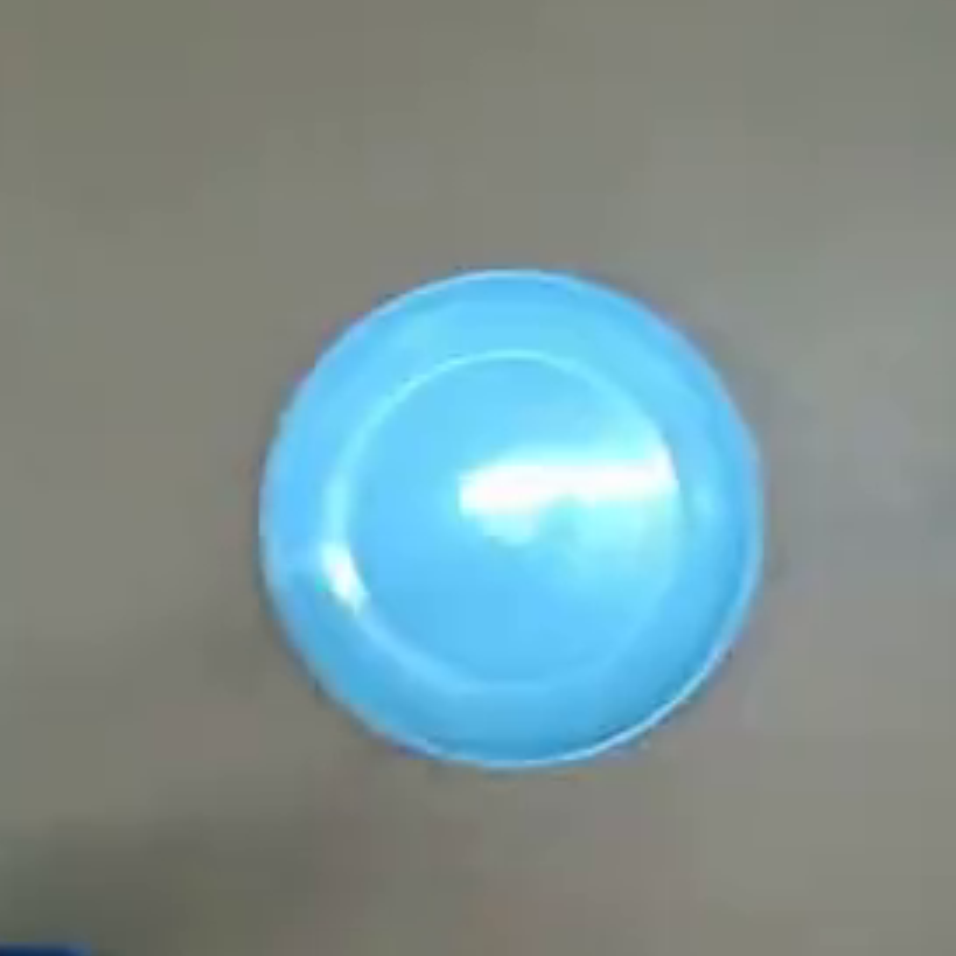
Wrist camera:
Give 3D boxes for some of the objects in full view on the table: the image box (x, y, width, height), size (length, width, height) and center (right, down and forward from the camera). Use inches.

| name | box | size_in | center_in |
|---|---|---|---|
| blue plate | [259, 270, 504, 497] | [7.7, 7.7, 0.8] | [0.5, 0.7, 21.8] |

